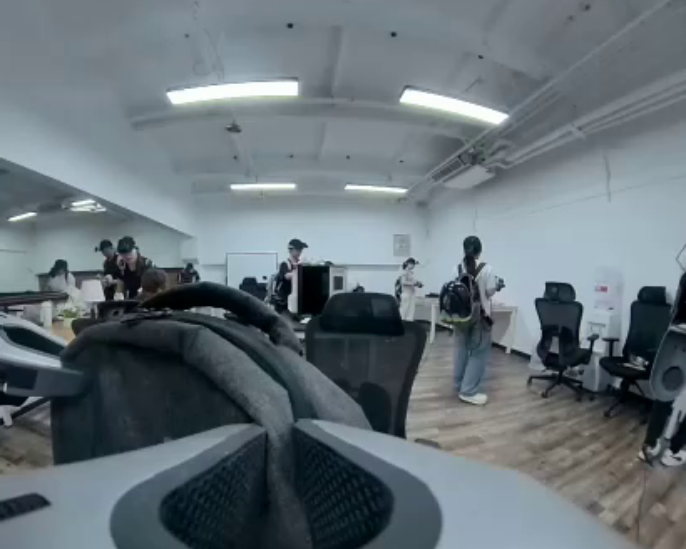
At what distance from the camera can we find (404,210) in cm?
653.3

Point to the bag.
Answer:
(168, 375)

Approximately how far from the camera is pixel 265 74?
2.648 meters

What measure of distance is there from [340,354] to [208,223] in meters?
5.775

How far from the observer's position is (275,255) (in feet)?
19.297

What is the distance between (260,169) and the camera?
485.4cm

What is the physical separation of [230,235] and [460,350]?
532.0cm

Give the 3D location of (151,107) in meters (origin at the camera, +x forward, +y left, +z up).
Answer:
(2.603, 2.510, 2.469)

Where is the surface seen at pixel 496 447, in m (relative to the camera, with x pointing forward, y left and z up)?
(1.511, -1.162, -1.176)

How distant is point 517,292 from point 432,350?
1624 millimetres

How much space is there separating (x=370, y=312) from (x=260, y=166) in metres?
4.781

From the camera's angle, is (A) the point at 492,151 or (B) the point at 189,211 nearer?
(A) the point at 492,151

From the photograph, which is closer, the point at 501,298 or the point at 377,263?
the point at 501,298

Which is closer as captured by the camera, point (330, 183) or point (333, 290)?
point (333, 290)

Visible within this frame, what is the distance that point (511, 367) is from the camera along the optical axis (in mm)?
3272

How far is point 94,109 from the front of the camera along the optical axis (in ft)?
6.123

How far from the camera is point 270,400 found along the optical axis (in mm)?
104

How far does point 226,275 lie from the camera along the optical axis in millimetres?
5657
